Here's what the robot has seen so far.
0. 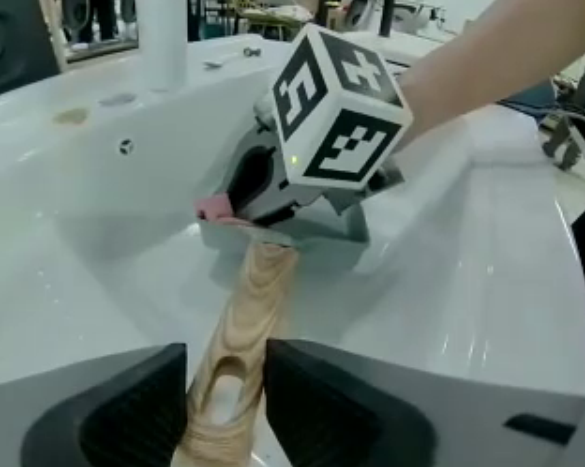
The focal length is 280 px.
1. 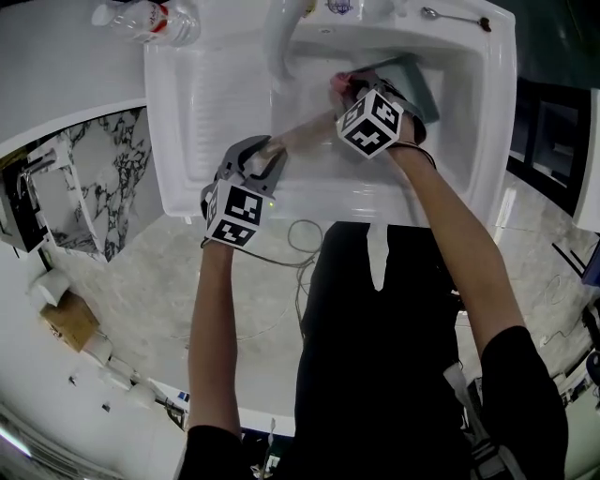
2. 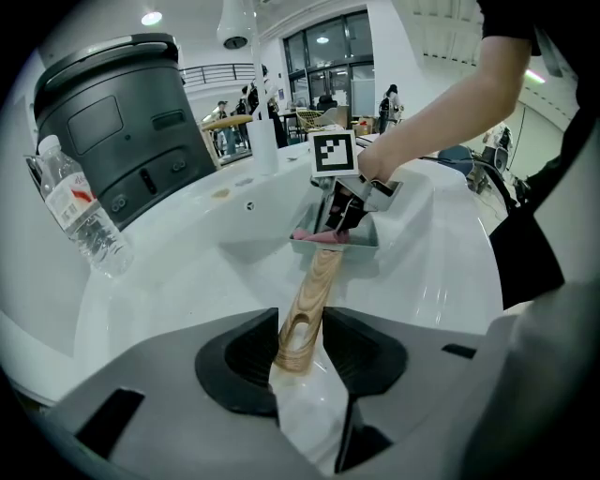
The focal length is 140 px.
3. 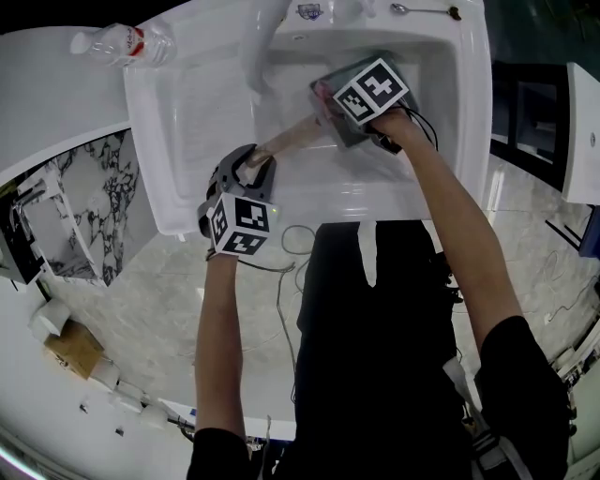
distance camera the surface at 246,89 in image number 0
35.5 centimetres.
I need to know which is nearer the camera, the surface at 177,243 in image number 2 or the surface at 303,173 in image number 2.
The surface at 177,243 in image number 2.
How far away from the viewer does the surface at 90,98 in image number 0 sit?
23.1 centimetres.
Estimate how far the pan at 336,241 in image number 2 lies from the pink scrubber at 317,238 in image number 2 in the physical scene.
3.4 centimetres.
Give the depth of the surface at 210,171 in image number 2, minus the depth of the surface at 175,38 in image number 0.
25.0 centimetres.
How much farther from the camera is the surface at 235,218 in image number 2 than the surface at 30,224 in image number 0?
8.1 centimetres.
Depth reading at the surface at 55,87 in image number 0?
21.0 centimetres.
